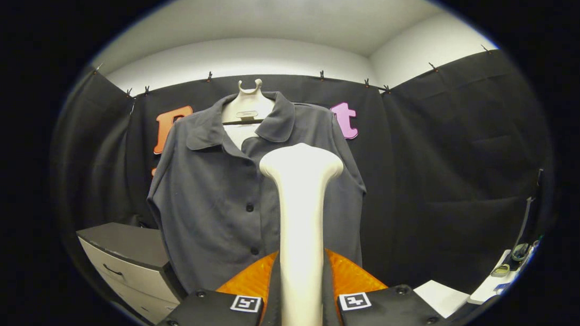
What's the distance to the dark grey short-sleeved button shirt near 212,194 from the camera position in inches? Return JSON.
Answer:
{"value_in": 12.0}
Is the cream garment steamer near 301,231 more distant from the camera than 9 inches? Return JSON.
Answer:
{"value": false}
Which is closest to the camera between the spot at 417,240 and the spot at 258,72? Return JSON.
Answer:
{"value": "spot at 417,240"}
depth from camera for the spot at 330,283
In inches, please. Return JSON.
Answer:
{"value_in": 3.0}
What's the camera's distance to the spot at 176,159 in inches? Return JSON.
Answer:
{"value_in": 12.4}
